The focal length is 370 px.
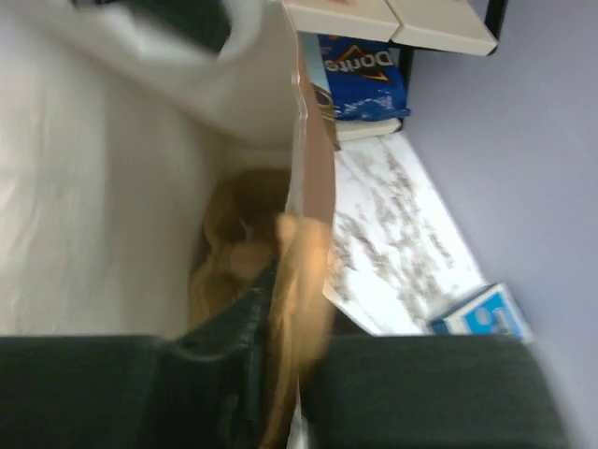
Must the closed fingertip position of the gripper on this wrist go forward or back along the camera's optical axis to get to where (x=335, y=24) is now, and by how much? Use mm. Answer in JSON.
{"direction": "forward", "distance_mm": 193}

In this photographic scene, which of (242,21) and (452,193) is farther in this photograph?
(452,193)

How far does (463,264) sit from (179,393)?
70.1cm

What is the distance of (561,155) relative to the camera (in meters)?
0.553

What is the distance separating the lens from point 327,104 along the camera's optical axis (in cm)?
54.3

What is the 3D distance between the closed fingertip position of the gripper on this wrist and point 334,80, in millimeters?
514

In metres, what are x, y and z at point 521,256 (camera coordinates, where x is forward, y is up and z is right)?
(0.630, -0.052, 0.382)

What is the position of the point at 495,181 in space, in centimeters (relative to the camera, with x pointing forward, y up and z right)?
(63.6, 7.8, 33.9)

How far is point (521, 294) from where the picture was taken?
644 mm

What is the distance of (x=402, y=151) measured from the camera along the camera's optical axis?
0.715 meters

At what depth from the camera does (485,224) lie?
66.7 centimetres

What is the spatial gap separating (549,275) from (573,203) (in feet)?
0.414

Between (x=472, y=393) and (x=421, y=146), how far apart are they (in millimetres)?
753

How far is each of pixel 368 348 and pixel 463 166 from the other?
2.342 ft

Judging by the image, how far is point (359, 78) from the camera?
60.4 centimetres

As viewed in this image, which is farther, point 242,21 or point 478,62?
point 478,62

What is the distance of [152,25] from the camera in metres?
0.125

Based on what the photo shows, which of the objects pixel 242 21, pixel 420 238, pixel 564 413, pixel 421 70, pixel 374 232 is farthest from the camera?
pixel 421 70

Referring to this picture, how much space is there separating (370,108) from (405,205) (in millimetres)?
179

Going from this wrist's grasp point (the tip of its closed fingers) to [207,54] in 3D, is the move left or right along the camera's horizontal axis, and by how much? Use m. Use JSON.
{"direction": "left", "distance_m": 0.029}

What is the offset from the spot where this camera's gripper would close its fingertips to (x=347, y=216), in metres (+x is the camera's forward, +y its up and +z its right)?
(0.416, 0.035, 0.076)

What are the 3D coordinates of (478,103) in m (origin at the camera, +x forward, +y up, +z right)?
(0.627, 0.212, 0.305)

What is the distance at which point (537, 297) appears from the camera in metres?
0.625

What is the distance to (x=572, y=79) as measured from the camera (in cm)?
52.2

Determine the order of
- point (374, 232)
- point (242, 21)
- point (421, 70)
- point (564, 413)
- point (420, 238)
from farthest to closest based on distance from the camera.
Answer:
point (421, 70) → point (420, 238) → point (374, 232) → point (242, 21) → point (564, 413)

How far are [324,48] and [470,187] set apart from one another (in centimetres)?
36.1

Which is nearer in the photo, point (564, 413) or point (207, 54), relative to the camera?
point (564, 413)
